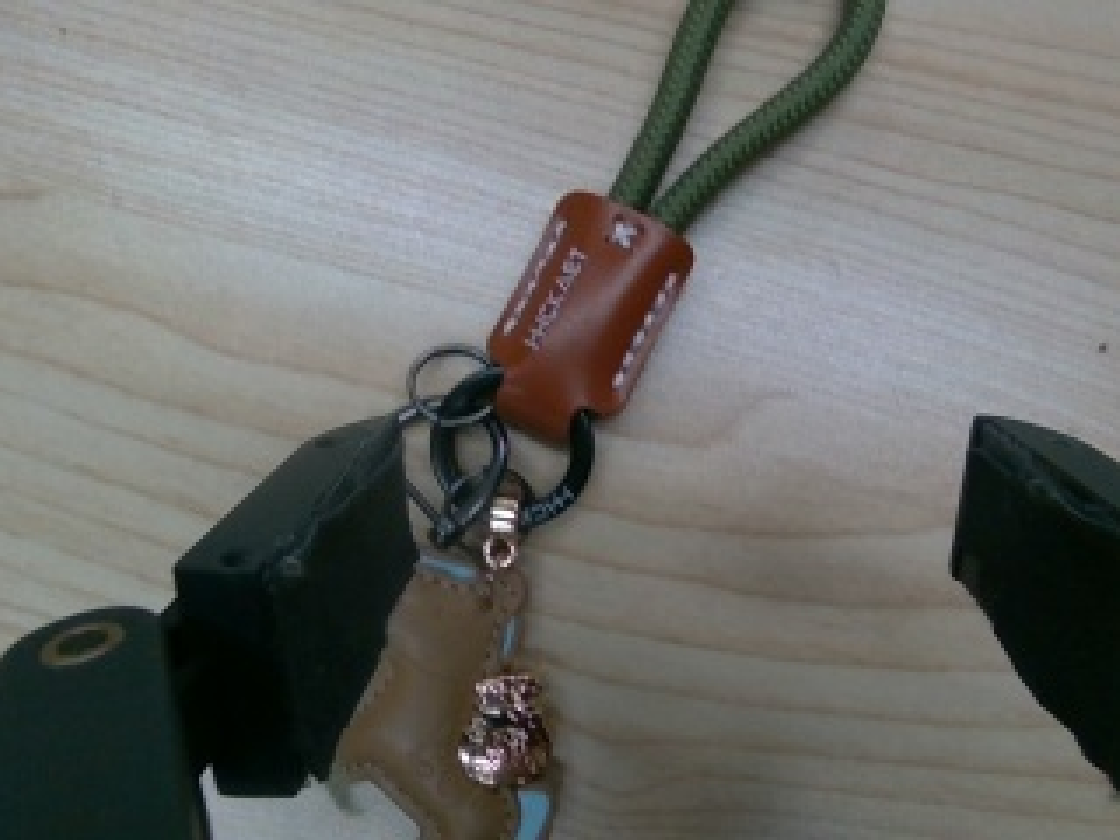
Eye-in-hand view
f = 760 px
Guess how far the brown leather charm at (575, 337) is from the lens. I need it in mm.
The brown leather charm at (575, 337) sits about 122 millimetres away.

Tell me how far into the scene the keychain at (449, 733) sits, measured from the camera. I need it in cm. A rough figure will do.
The keychain at (449, 733) sits about 13 centimetres away.

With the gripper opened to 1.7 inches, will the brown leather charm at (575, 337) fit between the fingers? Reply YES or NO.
YES.

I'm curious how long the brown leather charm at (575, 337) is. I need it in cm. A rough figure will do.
Around 4 centimetres long.

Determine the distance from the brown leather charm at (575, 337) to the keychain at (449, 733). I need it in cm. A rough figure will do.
Best guess: 7 centimetres.

